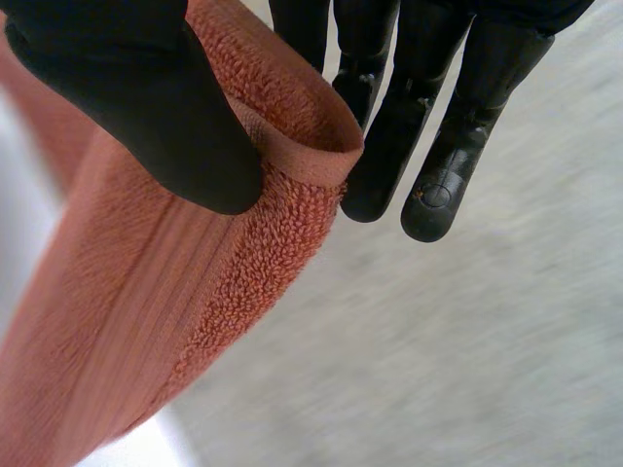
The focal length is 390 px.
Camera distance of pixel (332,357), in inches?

22.8 in

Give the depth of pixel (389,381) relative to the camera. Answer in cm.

55.9 cm

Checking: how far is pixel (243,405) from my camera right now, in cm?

58.5 cm

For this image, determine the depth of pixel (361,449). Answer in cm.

54.6 cm

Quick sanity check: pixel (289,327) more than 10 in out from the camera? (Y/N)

Y

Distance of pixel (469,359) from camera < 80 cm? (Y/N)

Y

